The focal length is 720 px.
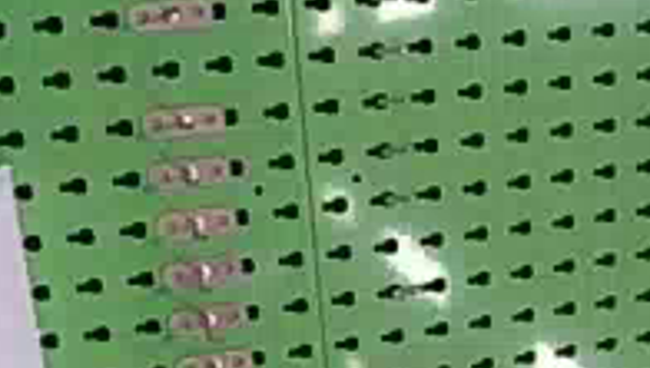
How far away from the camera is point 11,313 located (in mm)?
601

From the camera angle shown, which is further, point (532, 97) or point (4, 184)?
point (532, 97)

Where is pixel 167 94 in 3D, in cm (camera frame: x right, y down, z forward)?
(-14.7, -8.3, 66.9)

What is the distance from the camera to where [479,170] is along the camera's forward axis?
74.1 cm

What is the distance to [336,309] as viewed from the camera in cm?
73.6

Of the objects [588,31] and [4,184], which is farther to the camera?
[588,31]

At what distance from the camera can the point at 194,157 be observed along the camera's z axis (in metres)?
0.684

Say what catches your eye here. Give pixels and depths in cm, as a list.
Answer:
- hooks [187, 177]: 68.6 cm

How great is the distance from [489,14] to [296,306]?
1.164 ft

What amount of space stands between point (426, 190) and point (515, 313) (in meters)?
0.169

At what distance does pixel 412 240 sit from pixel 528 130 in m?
0.165

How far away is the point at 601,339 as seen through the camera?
2.628 ft

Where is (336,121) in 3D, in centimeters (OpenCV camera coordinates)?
(1.1, -6.1, 70.3)

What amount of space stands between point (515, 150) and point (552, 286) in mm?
158

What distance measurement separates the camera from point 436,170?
2.402 ft

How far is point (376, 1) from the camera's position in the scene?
707 millimetres

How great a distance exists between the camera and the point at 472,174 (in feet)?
2.427

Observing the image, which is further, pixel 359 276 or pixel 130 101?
pixel 359 276
